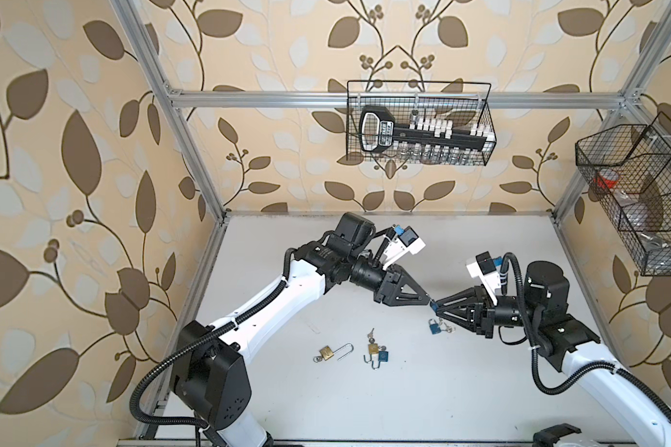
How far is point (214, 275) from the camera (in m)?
1.088
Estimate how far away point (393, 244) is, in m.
0.669
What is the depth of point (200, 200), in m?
1.155
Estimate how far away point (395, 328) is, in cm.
96.2
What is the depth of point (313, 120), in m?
1.001
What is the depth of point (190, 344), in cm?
42.6
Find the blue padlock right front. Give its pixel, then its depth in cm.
(434, 328), 95.3 cm
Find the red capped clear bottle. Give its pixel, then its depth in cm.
(607, 178), 89.1 cm
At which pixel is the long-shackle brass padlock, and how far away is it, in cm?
(326, 352), 91.0 cm
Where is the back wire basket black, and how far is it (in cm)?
(464, 103), 92.5 cm
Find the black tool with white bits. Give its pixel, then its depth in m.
(380, 132), 0.863 m
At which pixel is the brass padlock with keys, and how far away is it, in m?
(373, 348), 0.915 m
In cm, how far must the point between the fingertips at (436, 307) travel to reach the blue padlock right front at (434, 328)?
27.8
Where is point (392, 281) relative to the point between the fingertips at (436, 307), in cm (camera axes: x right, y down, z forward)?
-8.9, -5.5, -4.6
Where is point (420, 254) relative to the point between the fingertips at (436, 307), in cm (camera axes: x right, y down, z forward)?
-3.6, -10.5, -3.5
